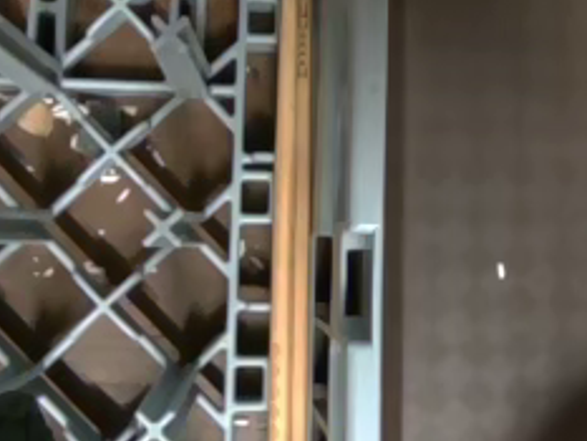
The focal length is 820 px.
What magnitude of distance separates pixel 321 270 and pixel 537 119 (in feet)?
0.354

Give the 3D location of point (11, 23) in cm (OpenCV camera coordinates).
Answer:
(-10.2, -7.2, 30.8)

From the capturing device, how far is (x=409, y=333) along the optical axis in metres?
0.318

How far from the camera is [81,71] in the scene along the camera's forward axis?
0.310 m

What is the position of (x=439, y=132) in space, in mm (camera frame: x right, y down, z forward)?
(58, -35, 320)

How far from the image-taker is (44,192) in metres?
0.315

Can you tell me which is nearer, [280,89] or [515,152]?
[280,89]

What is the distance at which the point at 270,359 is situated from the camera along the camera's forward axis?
0.298 m

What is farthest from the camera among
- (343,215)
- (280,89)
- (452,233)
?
(452,233)

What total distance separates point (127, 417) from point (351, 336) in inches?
4.76

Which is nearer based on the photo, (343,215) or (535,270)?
(343,215)

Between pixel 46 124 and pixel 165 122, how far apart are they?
0.043 m

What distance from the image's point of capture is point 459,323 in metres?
0.319

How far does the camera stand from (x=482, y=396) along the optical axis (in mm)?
318

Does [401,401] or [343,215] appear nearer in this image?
[343,215]

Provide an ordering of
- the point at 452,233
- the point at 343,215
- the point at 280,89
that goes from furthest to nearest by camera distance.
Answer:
the point at 452,233 → the point at 280,89 → the point at 343,215

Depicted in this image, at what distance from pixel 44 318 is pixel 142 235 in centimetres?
4.5

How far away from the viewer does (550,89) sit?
322 mm

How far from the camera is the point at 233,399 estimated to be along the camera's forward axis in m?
0.300

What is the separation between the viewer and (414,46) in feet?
1.050

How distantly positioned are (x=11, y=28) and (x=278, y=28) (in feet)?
0.298

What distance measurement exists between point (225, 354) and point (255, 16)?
124 mm

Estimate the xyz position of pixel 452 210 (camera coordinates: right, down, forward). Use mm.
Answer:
(63, -4, 320)
